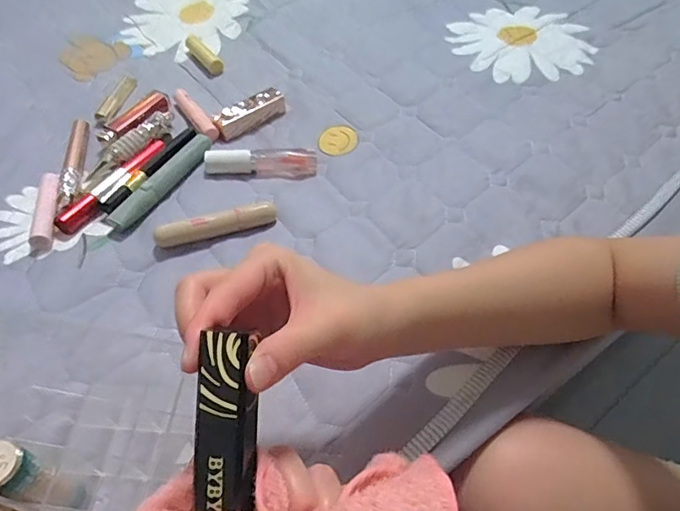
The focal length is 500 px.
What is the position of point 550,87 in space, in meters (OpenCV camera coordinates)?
(0.240, -0.192, 0.572)

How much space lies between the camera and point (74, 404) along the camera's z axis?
1.107 ft

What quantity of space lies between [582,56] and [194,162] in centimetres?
47.7

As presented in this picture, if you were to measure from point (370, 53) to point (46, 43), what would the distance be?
398 mm

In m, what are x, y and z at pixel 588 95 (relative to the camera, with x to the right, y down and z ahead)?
(0.276, -0.178, 0.557)

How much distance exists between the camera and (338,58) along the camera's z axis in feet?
2.004

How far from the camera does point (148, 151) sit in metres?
0.493

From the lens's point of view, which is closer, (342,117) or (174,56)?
(342,117)

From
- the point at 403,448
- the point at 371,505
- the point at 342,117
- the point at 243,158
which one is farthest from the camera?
the point at 342,117

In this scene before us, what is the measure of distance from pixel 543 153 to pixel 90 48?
53.9cm

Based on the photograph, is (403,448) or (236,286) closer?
(236,286)

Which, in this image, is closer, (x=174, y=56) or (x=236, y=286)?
(x=236, y=286)

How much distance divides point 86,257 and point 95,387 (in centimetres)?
12.1

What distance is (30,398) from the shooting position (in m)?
0.336

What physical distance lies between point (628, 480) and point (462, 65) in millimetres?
458

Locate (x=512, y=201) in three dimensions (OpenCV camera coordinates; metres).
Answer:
(0.158, -0.049, 0.460)

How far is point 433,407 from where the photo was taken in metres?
0.345

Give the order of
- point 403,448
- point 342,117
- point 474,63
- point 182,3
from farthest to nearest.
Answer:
point 182,3, point 474,63, point 342,117, point 403,448

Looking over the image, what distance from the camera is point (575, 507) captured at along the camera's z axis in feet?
1.145

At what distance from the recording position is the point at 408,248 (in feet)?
1.390

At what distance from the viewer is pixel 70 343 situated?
1.199 ft

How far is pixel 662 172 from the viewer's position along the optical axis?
1.604 feet

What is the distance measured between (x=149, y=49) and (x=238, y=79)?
0.441 feet
